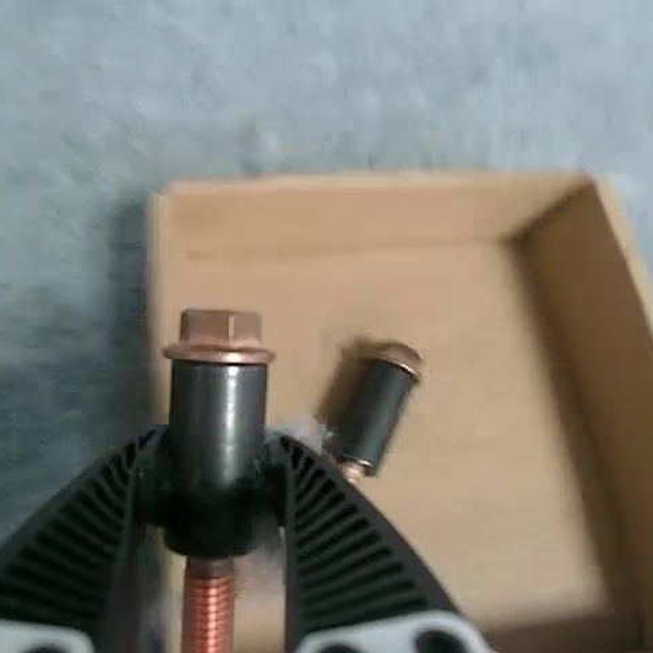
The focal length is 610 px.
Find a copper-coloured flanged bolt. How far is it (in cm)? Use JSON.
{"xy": [214, 336], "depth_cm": 11.5}
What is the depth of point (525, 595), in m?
0.198
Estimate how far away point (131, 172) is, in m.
0.250
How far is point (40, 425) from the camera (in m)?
0.203
